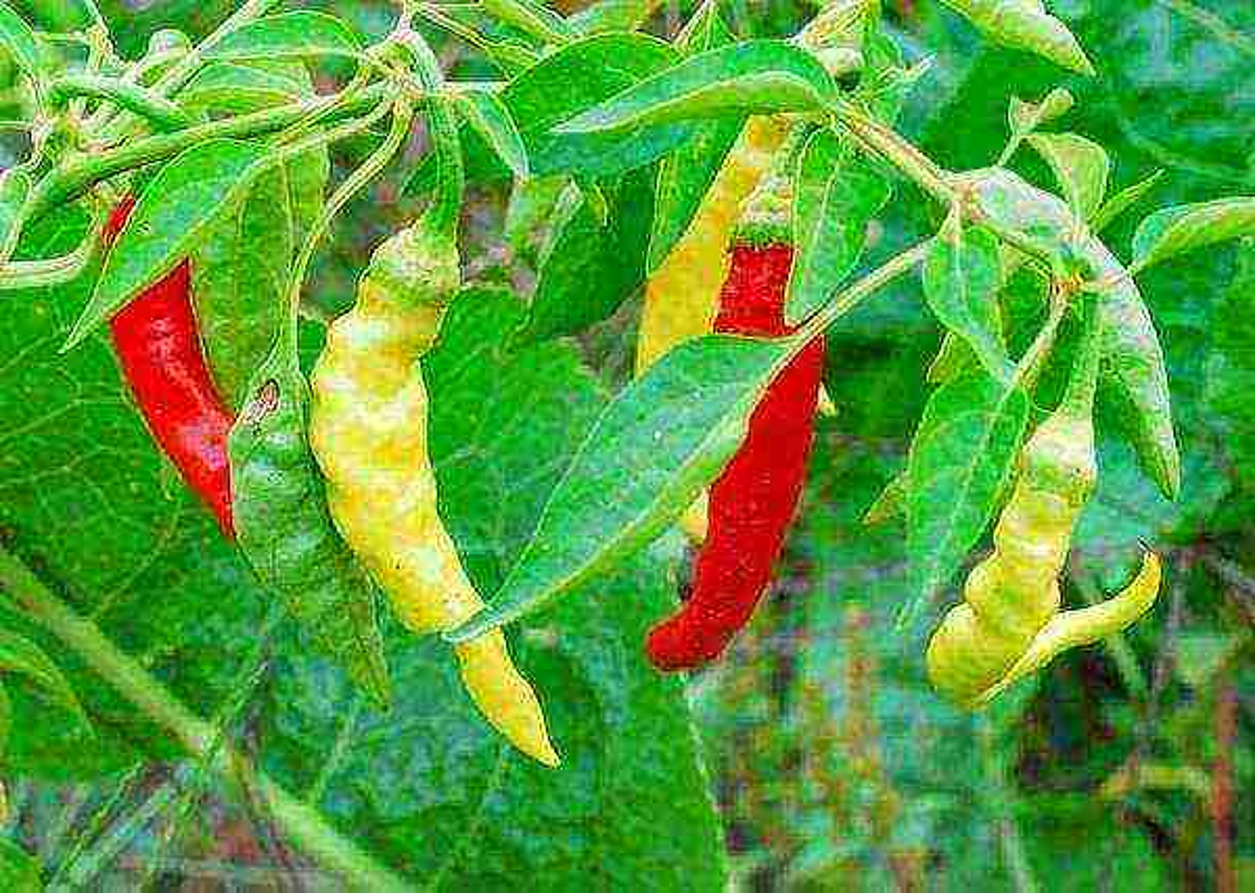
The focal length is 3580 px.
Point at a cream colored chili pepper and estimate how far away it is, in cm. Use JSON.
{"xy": [1032, 567], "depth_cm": 59.1}
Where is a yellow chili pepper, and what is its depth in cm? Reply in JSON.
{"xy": [398, 440], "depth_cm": 61.2}
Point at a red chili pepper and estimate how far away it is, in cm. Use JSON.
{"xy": [747, 475], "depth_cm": 64.5}
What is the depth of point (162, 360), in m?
0.657
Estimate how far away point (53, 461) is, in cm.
83.8
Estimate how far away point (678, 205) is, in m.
0.630
